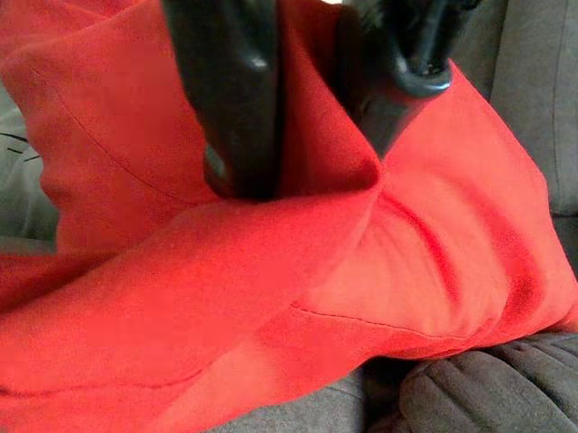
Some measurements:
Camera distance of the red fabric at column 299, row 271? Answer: That's 2.4in.
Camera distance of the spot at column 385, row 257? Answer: That's 4.0in.
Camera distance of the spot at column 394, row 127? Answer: That's 2.4in.
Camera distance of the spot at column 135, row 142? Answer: That's 4.1in.
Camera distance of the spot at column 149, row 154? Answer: That's 4.0in.
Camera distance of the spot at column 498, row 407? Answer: That's 5.8in.
